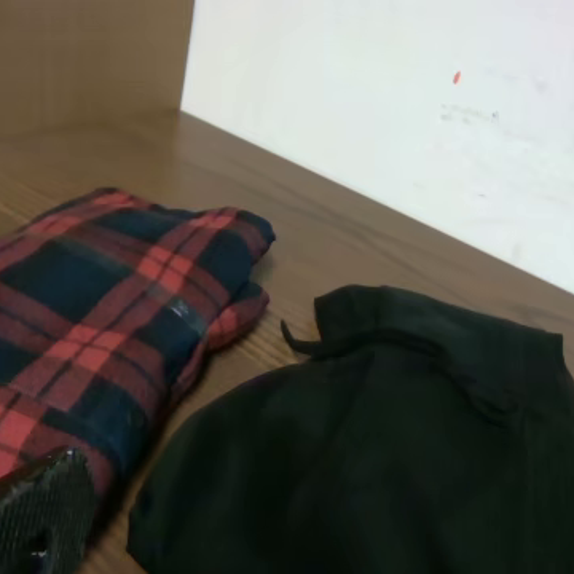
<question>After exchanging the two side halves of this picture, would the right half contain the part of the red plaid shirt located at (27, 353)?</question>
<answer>yes</answer>
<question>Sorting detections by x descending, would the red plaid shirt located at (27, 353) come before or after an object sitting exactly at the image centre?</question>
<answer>after</answer>
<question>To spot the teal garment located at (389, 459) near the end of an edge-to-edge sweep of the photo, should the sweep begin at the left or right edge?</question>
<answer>left</answer>
